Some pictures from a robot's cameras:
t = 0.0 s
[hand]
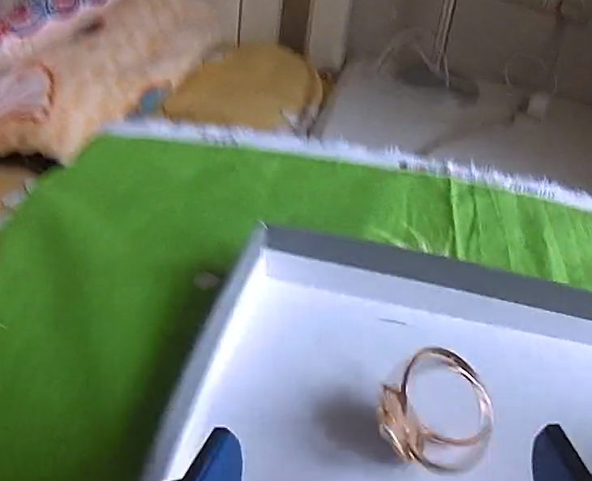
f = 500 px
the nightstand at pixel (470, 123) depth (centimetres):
71.2
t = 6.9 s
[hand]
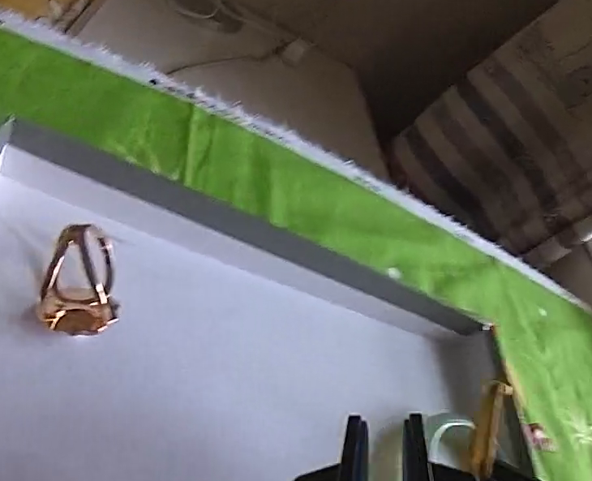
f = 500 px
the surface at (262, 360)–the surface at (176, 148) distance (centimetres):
13.3
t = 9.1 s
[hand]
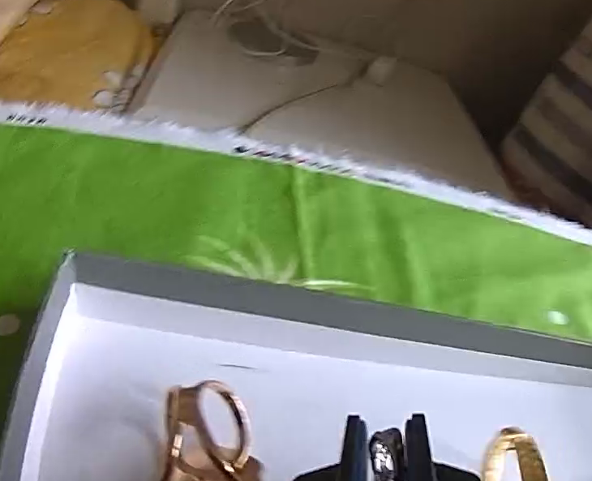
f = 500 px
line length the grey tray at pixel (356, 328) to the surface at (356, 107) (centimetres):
56.0
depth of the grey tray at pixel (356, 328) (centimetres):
18.2
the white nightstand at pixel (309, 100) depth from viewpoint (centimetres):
66.7
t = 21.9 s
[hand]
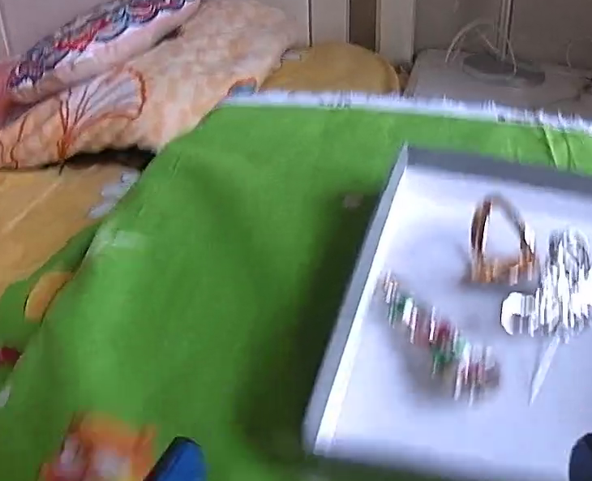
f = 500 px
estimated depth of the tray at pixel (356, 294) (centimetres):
17.2
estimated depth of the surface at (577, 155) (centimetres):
29.4
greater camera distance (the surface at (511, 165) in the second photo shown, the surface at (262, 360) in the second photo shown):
surface at (511, 165) in the second photo shown
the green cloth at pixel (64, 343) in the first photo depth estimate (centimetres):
20.2
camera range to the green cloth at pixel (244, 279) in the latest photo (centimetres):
22.7
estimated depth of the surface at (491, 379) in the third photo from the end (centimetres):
27.1
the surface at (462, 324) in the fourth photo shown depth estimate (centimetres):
19.0
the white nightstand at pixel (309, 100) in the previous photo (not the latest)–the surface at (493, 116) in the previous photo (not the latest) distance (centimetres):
52.8
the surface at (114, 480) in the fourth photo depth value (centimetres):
15.2
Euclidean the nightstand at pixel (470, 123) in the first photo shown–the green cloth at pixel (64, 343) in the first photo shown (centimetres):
66.3
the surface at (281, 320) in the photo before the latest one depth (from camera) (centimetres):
17.7
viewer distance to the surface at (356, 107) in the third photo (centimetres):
69.3
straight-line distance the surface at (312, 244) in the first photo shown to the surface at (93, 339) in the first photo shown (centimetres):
10.5
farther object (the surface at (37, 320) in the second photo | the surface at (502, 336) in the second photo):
surface at (502, 336) in the second photo
